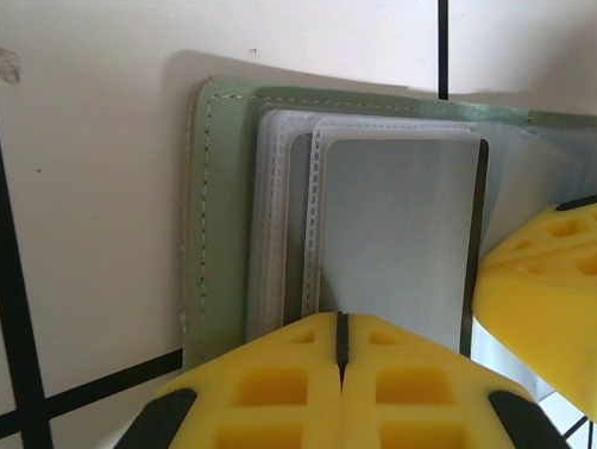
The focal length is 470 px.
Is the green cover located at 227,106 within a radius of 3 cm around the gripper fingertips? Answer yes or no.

No.

